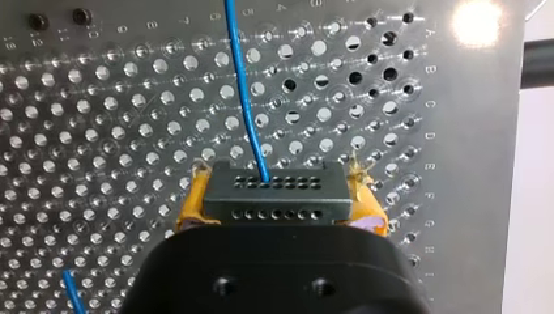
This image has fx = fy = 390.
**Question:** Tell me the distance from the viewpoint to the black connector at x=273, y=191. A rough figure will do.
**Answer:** Close to 11 centimetres.

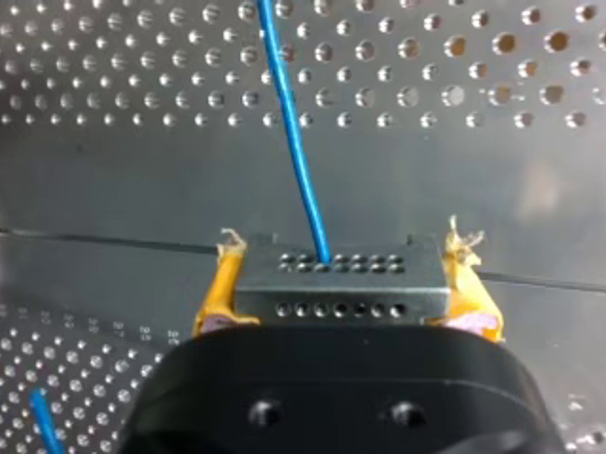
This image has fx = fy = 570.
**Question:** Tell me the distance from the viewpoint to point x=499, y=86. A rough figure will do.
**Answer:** Close to 23 centimetres.

